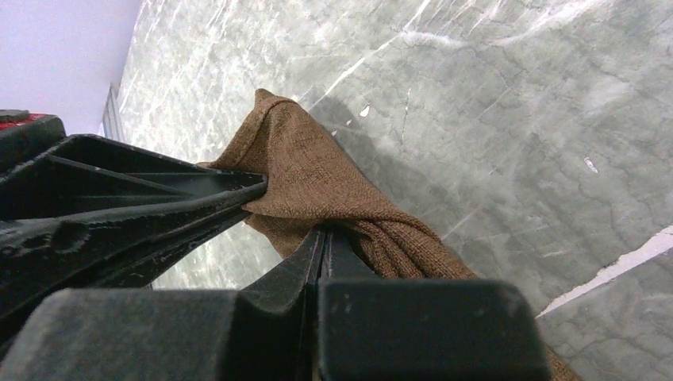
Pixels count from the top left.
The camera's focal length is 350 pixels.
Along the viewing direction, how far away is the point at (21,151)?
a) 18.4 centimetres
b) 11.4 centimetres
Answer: b
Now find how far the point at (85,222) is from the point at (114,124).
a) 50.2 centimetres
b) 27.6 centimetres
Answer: a
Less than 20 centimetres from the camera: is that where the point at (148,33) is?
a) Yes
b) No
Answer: b
